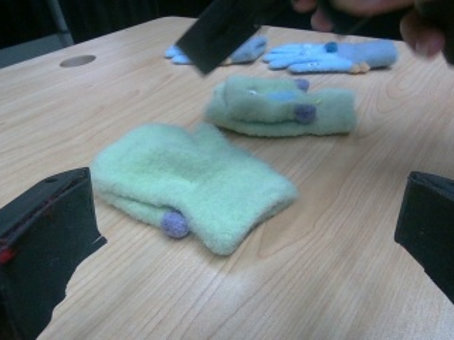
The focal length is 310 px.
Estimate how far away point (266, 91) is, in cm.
25.1
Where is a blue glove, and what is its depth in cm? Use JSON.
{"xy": [332, 57], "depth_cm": 33.1}
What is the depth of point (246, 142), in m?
0.23
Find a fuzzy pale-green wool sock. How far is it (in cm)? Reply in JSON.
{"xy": [185, 180], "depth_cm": 17.5}
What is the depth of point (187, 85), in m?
0.33
